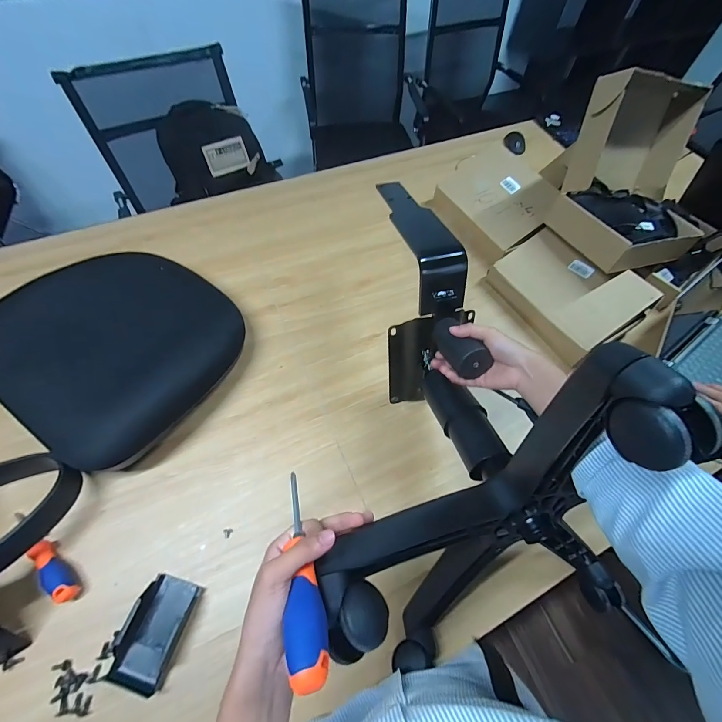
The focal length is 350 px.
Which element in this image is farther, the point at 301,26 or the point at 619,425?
the point at 301,26

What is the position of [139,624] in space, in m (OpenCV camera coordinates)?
(-0.339, 0.404, 0.549)

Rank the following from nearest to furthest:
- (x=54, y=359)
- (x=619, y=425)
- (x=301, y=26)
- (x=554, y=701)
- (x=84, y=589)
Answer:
(x=619, y=425) < (x=84, y=589) < (x=54, y=359) < (x=554, y=701) < (x=301, y=26)

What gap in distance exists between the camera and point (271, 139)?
2.107m

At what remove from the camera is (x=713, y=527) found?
258 mm

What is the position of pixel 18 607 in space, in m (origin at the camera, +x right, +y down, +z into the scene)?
(-0.535, 0.386, 0.566)

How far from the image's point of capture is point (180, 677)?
532mm

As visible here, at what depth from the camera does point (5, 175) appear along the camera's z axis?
158.1cm

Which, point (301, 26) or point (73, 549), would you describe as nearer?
point (73, 549)

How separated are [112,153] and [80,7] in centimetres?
106.0

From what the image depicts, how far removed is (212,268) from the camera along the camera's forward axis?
866 millimetres

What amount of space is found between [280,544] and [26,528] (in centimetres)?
49.7

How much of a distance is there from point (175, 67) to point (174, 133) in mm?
214

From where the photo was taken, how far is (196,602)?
0.565m

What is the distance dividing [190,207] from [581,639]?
185.6 cm

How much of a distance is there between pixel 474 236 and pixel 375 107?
147.1 centimetres

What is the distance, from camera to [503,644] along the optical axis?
1.156 metres

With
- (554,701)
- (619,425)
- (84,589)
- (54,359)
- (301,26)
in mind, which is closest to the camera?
(619,425)

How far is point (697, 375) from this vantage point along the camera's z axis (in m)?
0.775

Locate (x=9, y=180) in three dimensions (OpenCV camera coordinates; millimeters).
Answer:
(-1597, -823, 1623)

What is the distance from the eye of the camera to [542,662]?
115.4cm

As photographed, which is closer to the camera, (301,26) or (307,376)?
(307,376)

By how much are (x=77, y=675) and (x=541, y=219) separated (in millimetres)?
1227
